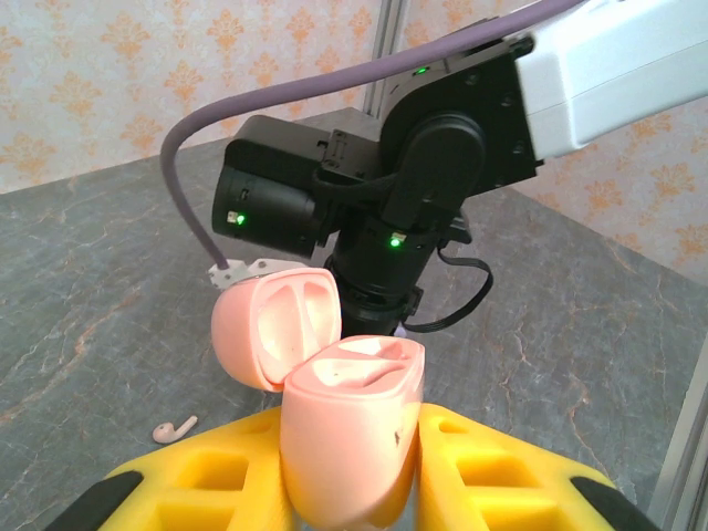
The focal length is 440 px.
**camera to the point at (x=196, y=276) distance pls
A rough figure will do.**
about 47 cm

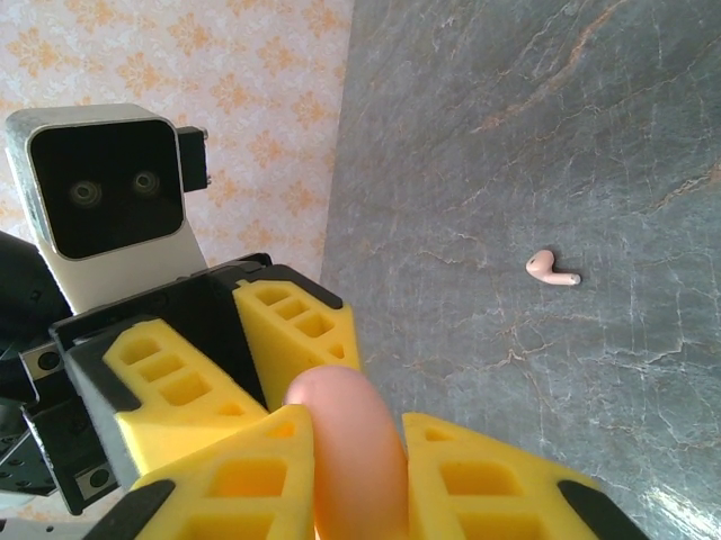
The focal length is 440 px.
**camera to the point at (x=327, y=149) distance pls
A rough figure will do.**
about 74 cm

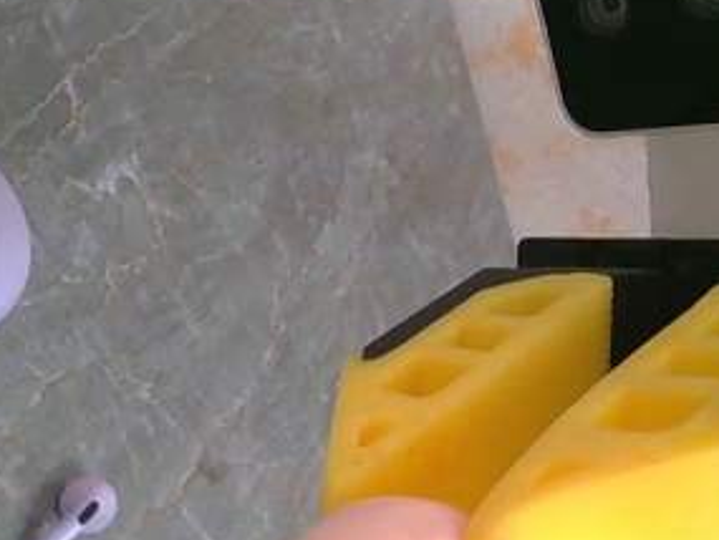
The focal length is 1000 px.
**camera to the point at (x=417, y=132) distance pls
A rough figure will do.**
about 54 cm

